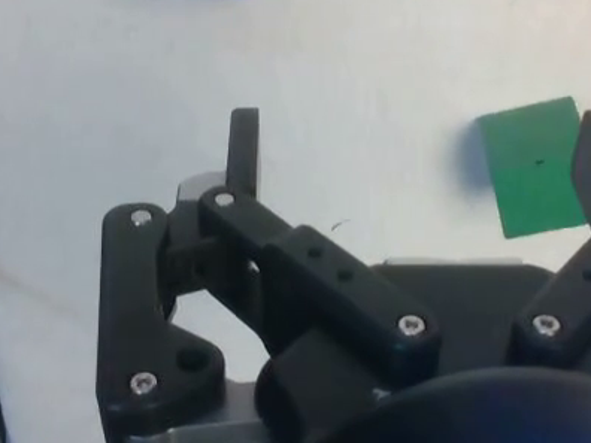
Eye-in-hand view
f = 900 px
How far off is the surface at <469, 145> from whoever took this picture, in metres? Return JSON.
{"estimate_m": 0.510}
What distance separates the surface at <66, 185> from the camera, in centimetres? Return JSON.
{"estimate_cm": 54.2}
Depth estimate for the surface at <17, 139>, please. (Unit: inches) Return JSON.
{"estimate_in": 20.6}
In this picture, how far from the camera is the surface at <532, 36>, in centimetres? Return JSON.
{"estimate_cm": 46.7}
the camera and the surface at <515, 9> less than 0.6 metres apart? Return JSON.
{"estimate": true}
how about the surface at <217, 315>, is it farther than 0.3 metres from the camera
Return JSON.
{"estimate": true}
